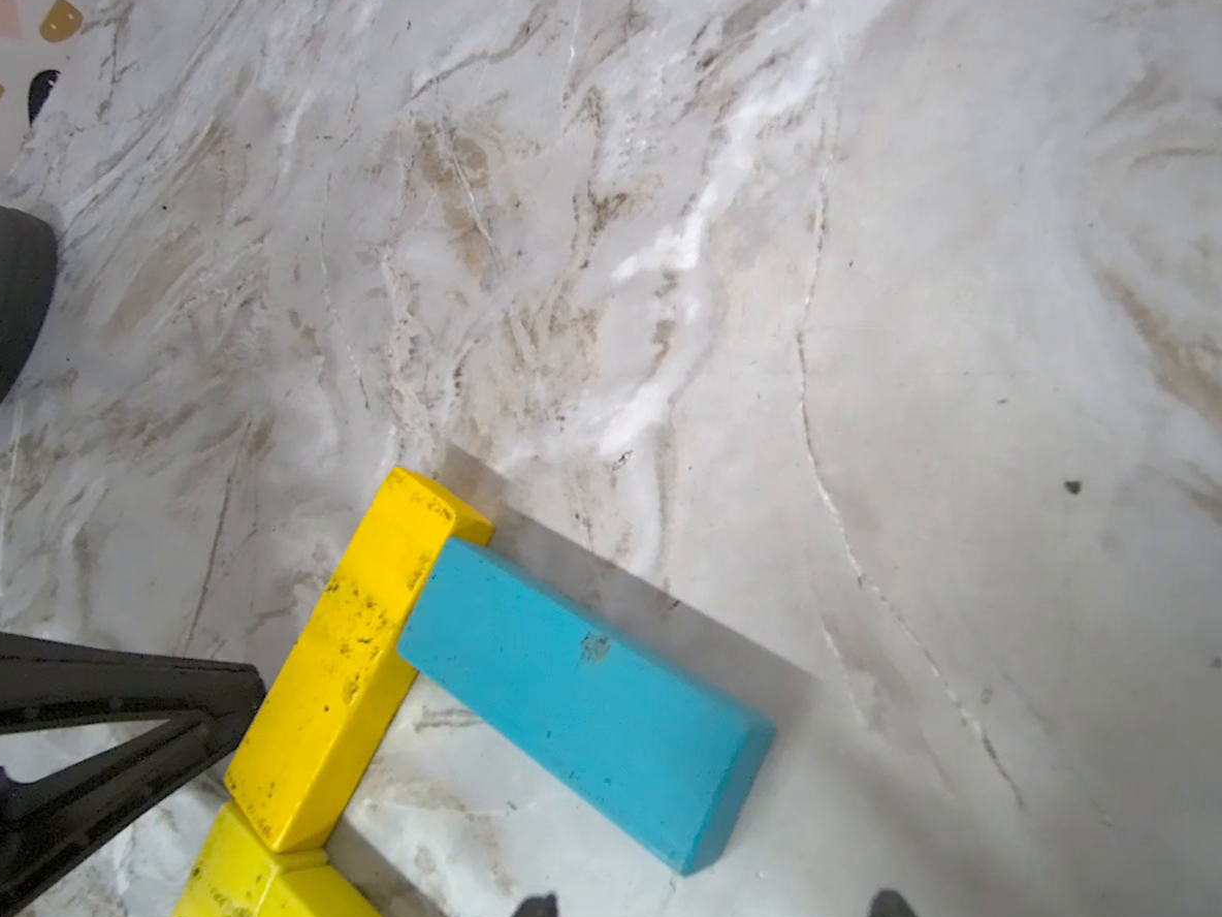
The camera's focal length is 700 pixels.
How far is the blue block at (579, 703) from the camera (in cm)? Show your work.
Actual size ≈ 3.0 cm
Edges: (543, 765), (621, 634)
Size in the image = √((621 − 543)² + (765 − 634)²) = 152 px
Depth = focal length × actual size / size in the image = 700 × 3.0 / 152 = 13.8 cm
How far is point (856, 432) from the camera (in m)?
0.147
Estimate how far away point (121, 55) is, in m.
0.364
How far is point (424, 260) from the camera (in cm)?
22.0
